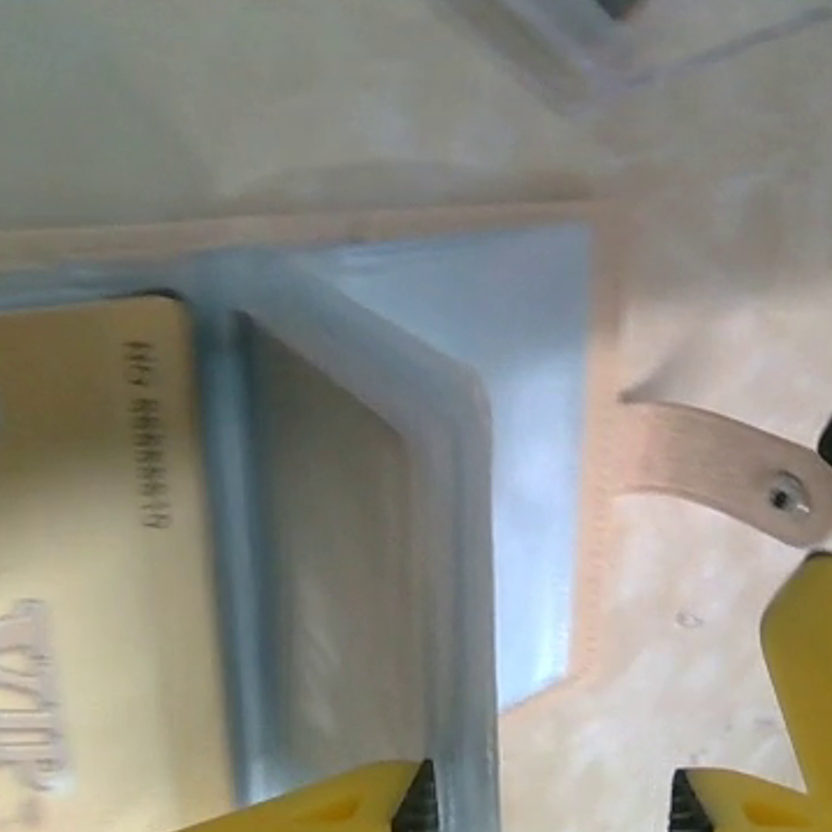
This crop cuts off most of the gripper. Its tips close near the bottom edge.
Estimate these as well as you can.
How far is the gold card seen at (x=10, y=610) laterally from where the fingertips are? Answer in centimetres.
7.1 left
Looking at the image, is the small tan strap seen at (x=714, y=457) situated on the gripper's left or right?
right
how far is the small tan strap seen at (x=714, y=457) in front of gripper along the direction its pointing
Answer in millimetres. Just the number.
111
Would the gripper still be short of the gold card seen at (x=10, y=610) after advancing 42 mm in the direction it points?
No
